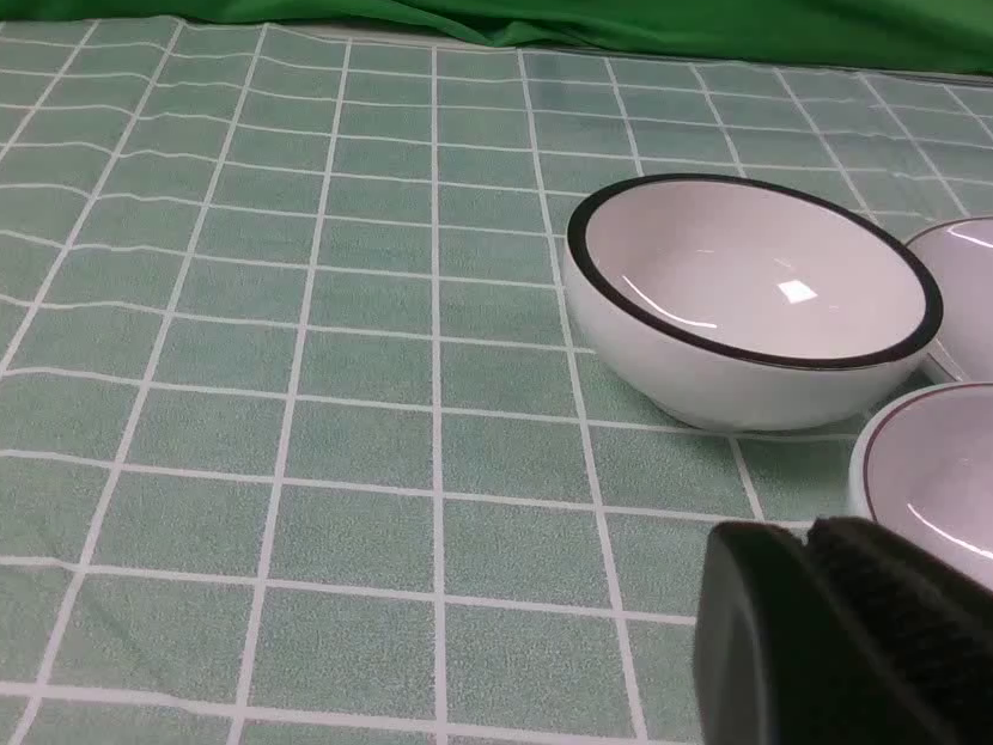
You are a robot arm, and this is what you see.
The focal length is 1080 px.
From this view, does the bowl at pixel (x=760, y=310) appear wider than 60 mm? yep
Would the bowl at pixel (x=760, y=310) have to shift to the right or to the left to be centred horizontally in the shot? left
